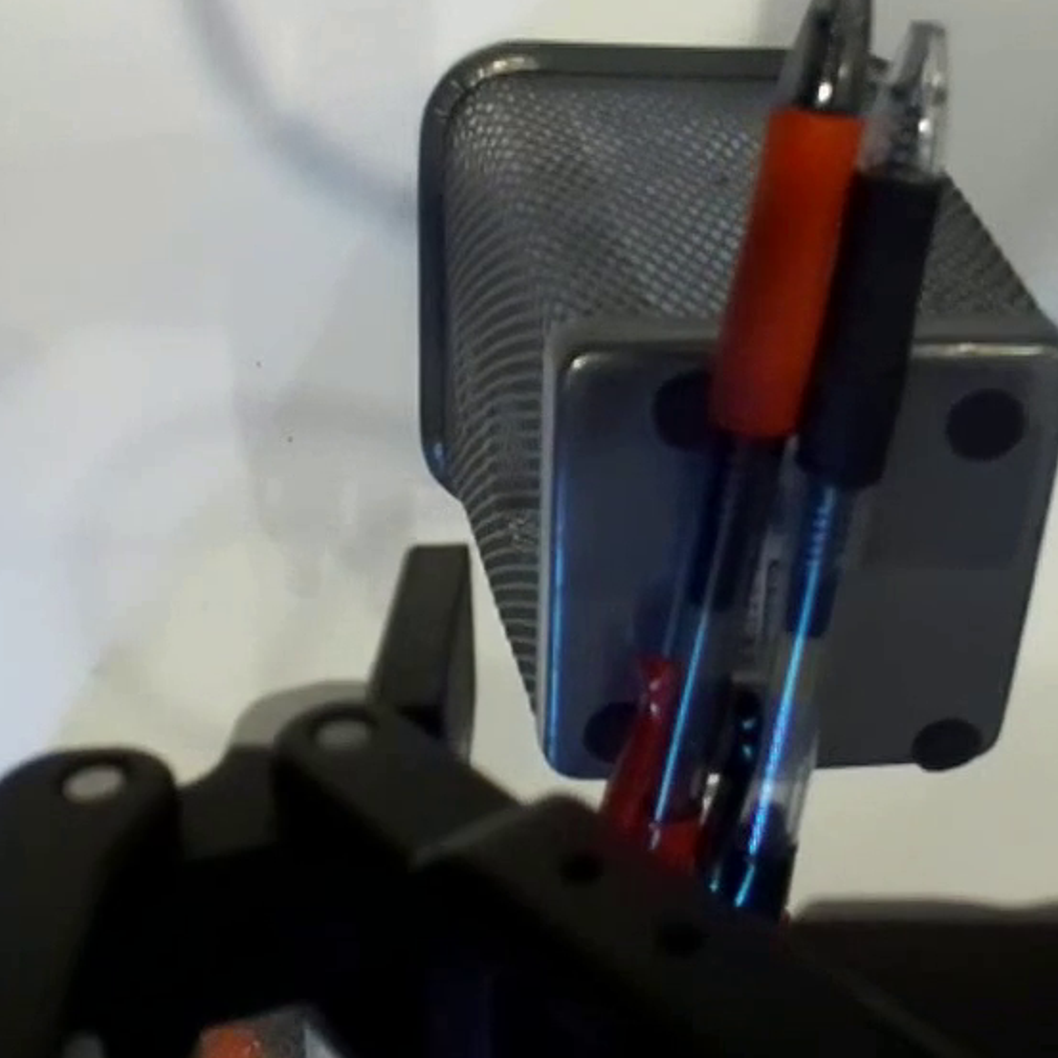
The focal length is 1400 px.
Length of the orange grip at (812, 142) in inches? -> Probably 1.5in.
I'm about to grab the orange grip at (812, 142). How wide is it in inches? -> Close to 0.4in.
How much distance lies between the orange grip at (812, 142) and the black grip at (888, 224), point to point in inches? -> Straight line: 0.5in.
